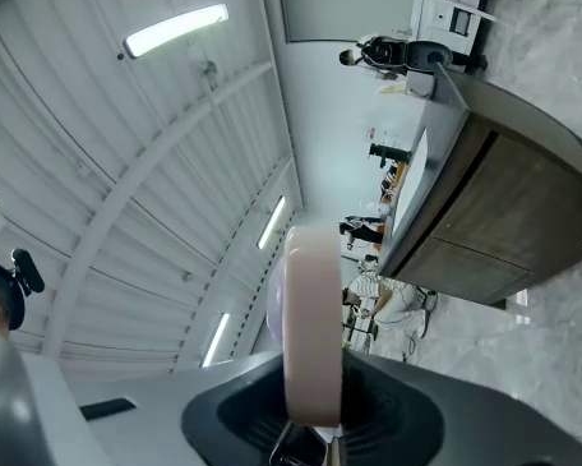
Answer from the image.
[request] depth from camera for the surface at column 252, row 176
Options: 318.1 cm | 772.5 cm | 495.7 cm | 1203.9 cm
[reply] 318.1 cm
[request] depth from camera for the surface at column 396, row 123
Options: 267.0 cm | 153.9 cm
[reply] 267.0 cm
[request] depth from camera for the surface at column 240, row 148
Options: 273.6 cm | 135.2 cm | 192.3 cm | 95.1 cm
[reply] 273.6 cm
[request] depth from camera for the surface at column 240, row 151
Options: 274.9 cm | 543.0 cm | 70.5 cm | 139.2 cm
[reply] 274.9 cm
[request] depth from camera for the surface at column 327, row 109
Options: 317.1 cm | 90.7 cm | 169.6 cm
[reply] 317.1 cm
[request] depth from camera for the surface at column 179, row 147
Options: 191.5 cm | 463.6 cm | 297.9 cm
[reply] 191.5 cm
